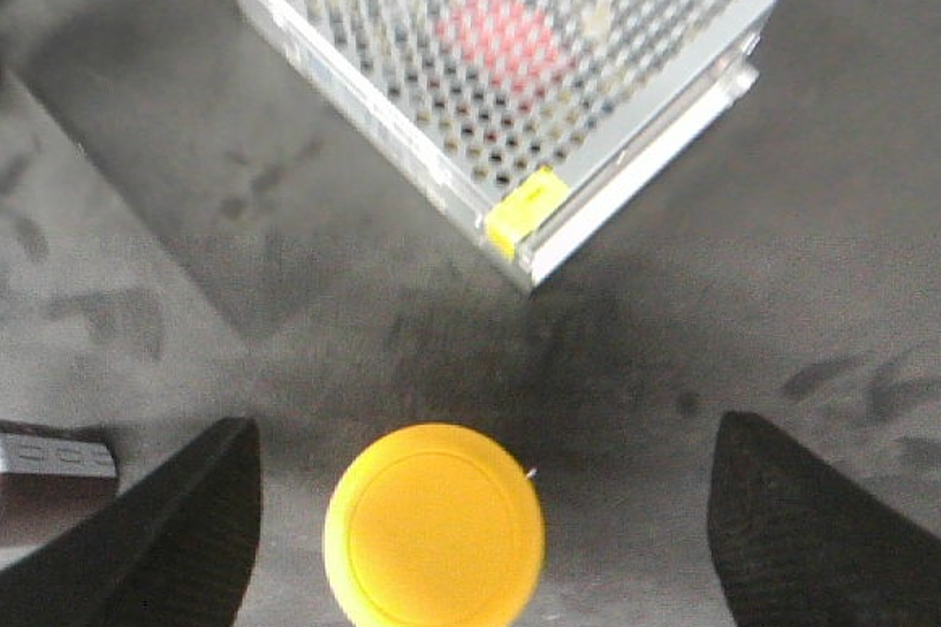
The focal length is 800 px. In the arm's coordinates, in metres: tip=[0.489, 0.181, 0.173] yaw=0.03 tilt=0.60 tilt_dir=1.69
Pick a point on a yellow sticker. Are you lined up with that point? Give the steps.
Yellow sticker: at (518, 215)
Spot straight below the gripper: (494, 471)
Offset right in the picture ~ 0.004 m
Offset up in the picture ~ 0.061 m
Picture right, in the arm's axes = (cos(yaw), sin(yaw)) = (cos(0.03), sin(0.03)) = (1.000, 0.030)
Picture up, in the arm's axes = (-sin(yaw), cos(yaw)) = (-0.030, 1.000)
Move = offset right * picture right + offset up * picture up = 0.004 * (1.000, 0.030) + 0.061 * (-0.030, 1.000) = (0.002, 0.061) m
New position = tip + move = (0.489, 0.181) + (0.002, 0.061) = (0.491, 0.242) m
Distance to move = sqrt(0.002**2 + 0.061**2) = 0.061 m
Lined up (within 0.02 m)? 0.061 >= 0.02, so no
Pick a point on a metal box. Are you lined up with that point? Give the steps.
Metal box: at (529, 58)
Spot straight below the gripper: (494, 471)
Offset right in the picture ~ 0.006 m
Offset up in the picture ~ 0.106 m
Picture right, in the arm's axes = (cos(yaw), sin(yaw)) = (cos(0.03), sin(0.03)) = (1.000, 0.030)
Picture up, in the arm's axes = (-sin(yaw), cos(yaw)) = (-0.030, 1.000)
Move = offset right * picture right + offset up * picture up = 0.006 * (1.000, 0.030) + 0.106 * (-0.030, 1.000) = (0.003, 0.106) m
New position = tip + move = (0.489, 0.181) + (0.003, 0.106) = (0.492, 0.287) m
Distance to move = sqrt(0.003**2 + 0.106**2) = 0.106 m
Lined up (within 0.02 m)? 0.106 >= 0.02, so no
